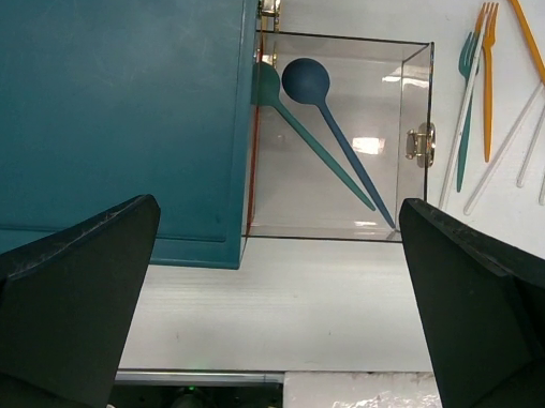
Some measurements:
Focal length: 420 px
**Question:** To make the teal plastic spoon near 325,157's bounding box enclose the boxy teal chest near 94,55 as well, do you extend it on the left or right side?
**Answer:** left

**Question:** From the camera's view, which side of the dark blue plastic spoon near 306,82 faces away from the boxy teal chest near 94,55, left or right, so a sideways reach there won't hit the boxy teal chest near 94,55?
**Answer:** right

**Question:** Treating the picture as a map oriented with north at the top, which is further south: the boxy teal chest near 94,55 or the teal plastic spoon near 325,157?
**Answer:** the teal plastic spoon

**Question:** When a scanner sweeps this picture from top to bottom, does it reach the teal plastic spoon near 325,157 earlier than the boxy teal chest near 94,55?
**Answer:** no

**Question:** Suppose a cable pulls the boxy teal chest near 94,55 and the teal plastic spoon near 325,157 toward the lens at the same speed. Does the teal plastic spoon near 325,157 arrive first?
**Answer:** no

